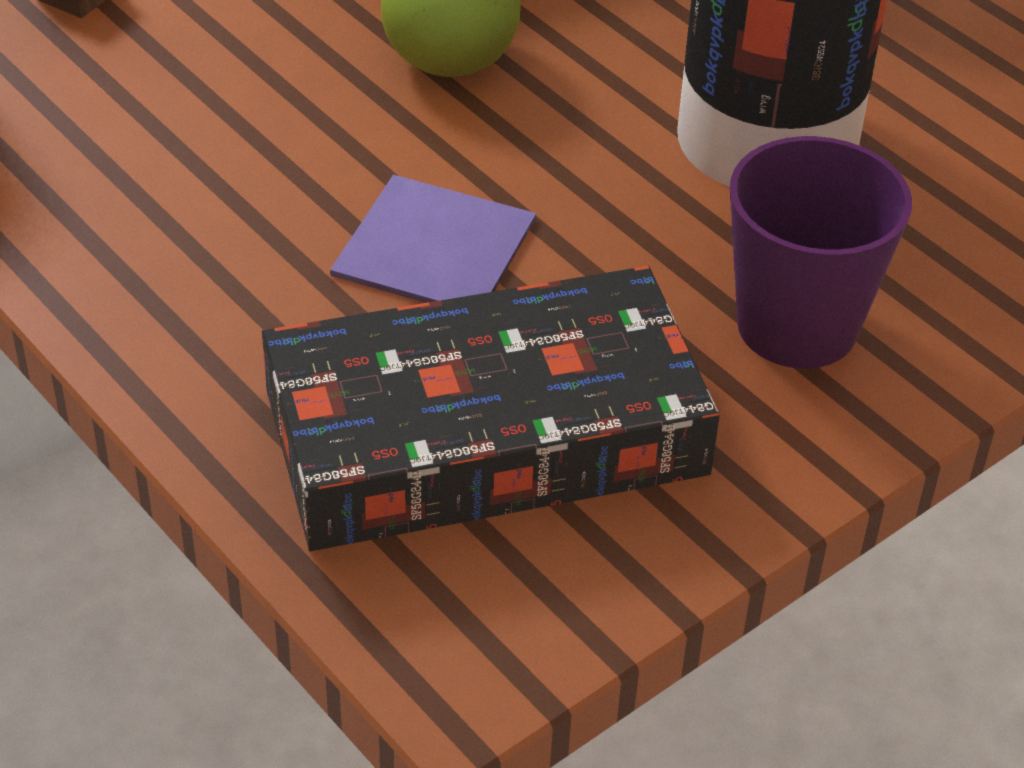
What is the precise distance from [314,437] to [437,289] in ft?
0.440

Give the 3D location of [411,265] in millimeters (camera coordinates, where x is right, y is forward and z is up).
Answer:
(-45, 911, 53)

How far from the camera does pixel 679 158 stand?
3.197ft

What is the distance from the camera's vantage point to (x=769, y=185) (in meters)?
0.873

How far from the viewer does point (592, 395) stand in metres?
0.810

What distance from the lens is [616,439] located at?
0.799 meters

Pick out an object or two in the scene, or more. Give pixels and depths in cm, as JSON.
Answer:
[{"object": "tile", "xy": [432, 243], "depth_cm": 92.1}, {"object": "box", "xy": [485, 406], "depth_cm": 80.4}]

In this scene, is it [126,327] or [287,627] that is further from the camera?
[126,327]

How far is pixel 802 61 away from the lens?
901 mm

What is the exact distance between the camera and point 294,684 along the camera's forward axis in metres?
1.873

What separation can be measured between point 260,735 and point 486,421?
110.0cm

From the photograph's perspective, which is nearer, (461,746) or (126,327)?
(461,746)

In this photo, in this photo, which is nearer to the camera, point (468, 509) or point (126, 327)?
point (468, 509)

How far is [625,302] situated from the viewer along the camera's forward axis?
84.8 cm

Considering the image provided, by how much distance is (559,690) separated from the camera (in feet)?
2.476

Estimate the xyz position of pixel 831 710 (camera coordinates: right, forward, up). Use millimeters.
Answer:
(294, 1869, -301)

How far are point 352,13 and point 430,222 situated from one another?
0.173m

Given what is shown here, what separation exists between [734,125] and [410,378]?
0.221 m
